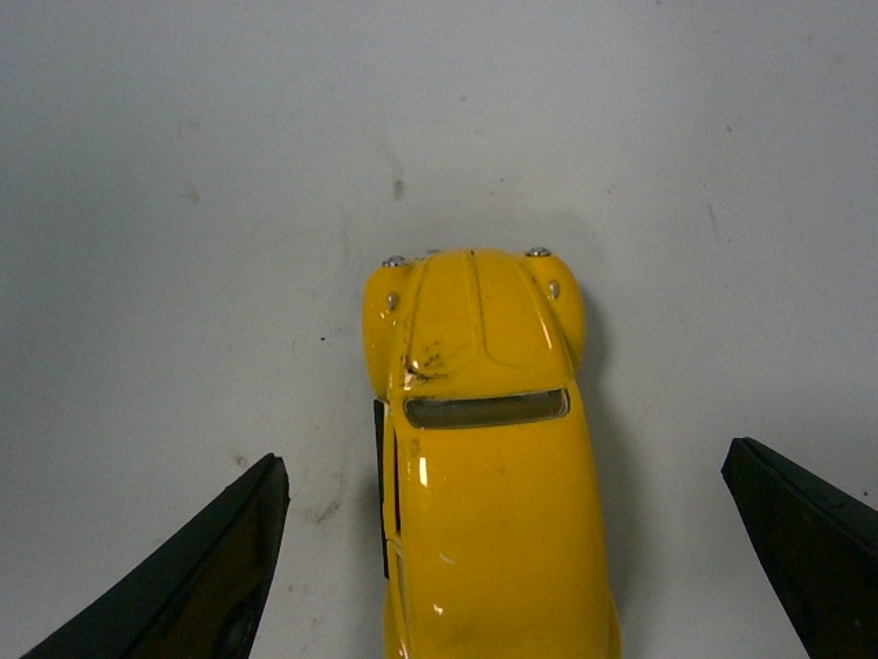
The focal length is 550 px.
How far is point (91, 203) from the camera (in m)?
0.150
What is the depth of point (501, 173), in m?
0.154
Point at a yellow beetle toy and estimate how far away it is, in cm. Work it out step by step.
Pixel: (487, 453)
Endpoints: (378, 465), (592, 450)
Apparent size = √((592 − 378)² + (465 − 450)²) = 215 px
Physical size ≈ 4.0 cm
Depth = focal length × physical size / apparent size = 550 × 4.0 / 215 = 10.2 cm
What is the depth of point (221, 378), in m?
0.139
